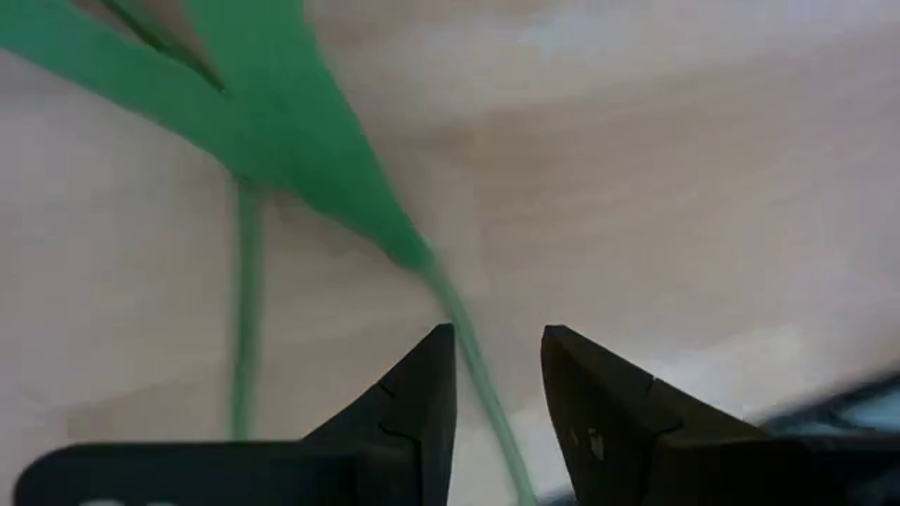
What distance is the thin green stalk near (471,367) from the robot's fingertips? 1.4 inches in a straight line.
